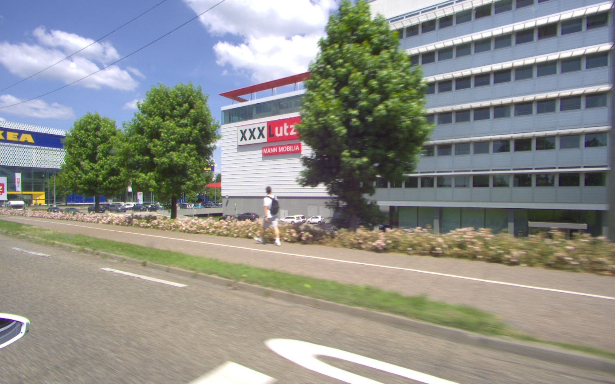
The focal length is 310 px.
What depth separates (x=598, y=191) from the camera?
91.9ft

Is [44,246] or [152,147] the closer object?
[44,246]

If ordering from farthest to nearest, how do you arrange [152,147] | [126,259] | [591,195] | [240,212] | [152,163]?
[240,212] > [591,195] > [152,163] > [152,147] > [126,259]

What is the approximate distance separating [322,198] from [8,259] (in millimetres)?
56088

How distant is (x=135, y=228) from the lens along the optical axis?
1600cm

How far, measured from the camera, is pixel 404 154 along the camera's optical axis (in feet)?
30.9

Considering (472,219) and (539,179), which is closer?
(539,179)

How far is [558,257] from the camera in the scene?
614 centimetres

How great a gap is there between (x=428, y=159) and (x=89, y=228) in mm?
32303

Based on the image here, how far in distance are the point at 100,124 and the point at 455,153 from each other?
111 ft

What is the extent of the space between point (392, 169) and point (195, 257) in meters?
6.07

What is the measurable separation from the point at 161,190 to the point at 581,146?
3495cm

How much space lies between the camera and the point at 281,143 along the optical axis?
68231 millimetres

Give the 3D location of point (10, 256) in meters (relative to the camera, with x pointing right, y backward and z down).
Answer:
(-7.97, -8.43, 1.52)

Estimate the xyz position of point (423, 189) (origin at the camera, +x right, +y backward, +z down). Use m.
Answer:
(13.32, -36.12, -0.94)

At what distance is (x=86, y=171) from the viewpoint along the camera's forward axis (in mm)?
23445

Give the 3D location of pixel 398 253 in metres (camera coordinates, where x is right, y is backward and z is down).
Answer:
(2.34, -8.13, 1.38)

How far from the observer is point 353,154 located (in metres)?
8.99

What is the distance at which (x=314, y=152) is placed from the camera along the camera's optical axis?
10.9m

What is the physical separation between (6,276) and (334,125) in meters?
7.77

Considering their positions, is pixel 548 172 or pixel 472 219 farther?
pixel 472 219

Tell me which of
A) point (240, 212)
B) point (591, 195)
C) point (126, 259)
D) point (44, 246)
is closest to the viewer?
point (126, 259)

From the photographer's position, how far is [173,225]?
49.6 feet
